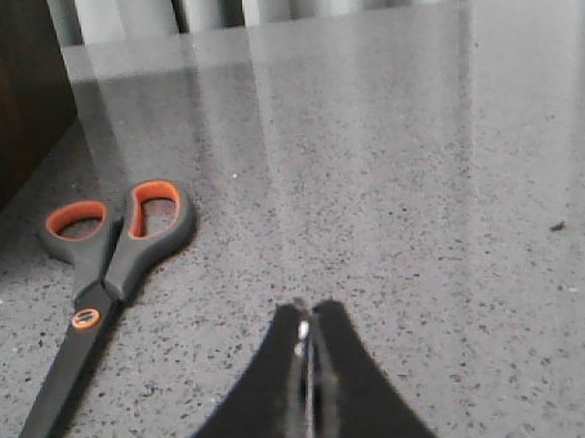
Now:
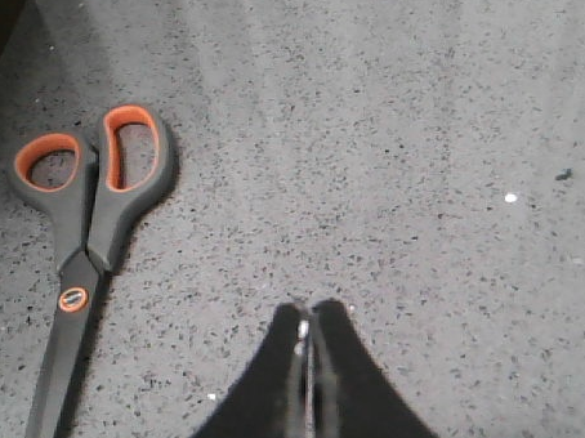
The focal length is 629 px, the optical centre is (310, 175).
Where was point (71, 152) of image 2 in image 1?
[98, 218]
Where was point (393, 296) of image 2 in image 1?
[394, 319]
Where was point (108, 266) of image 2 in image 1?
[122, 295]
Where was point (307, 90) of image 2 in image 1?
[318, 173]
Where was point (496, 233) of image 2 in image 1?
[495, 270]
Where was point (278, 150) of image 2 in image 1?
[290, 214]
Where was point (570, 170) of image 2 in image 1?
[563, 223]
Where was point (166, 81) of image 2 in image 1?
[191, 170]
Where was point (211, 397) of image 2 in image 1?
[211, 400]
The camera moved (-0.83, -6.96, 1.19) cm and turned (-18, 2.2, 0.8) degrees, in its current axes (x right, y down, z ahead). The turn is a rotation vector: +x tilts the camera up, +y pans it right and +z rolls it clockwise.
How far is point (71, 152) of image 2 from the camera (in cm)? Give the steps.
Match in image 1: (98, 218)
Lens distortion: small
With the camera's turn undone = (98, 218) rotated by (18, -2.2, -0.8) degrees = (63, 20)
Disparity in y = 20 - 152 = -132 px
Pixels from centre = 20 - 175 = -155 px
Depth = (focal length * move down - pixels from centre * move ahead) / disparity = (629 * (-6.96) - (-155) * 1.19) / (-132) = (-4377.84 - (-184.45)) / (-132) = -4193.39 / (-132) = 31.8 cm
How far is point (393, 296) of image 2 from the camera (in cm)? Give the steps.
Match in image 1: (394, 319)
Lens distortion: small
With the camera's turn undone = (394, 319) rotated by (18, -2.2, -0.8) degrees = (368, 118)
Disparity in y = 118 - 296 = -178 px
Pixels from centre = 118 - 175 = -57 px
Depth = (focal length * move down - pixels from centre * move ahead) / disparity = (629 * (-6.96) - (-57) * 1.19) / (-178) = (-4377.84 - (-67.83)) / (-178) = -4310.01 / (-178) = 24.2 cm
